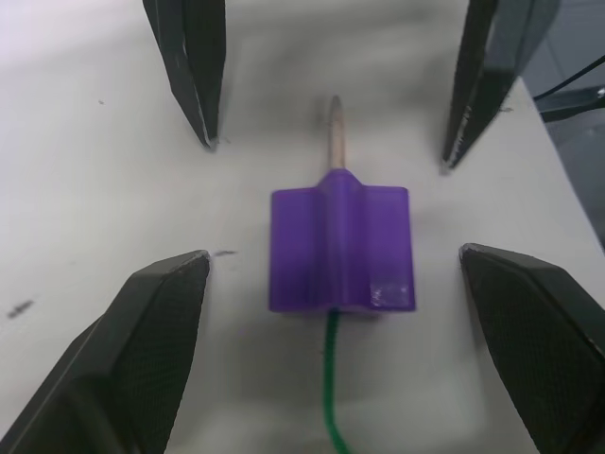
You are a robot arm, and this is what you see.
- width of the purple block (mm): 32
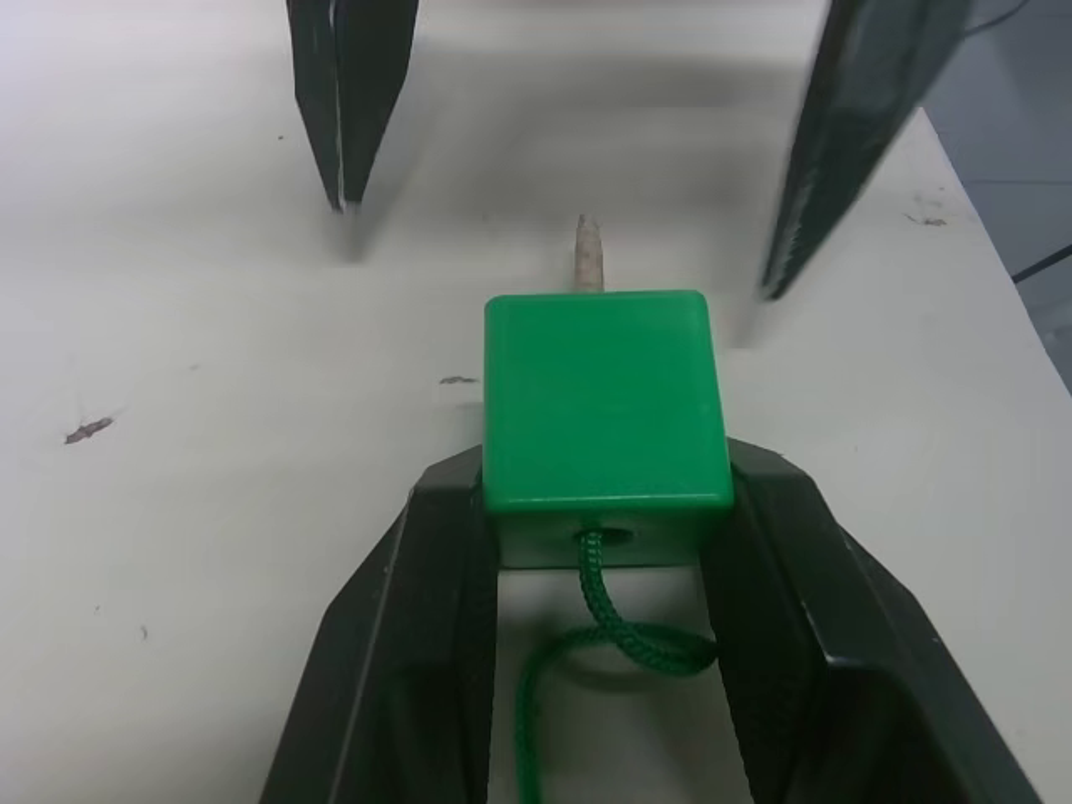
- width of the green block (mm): 27
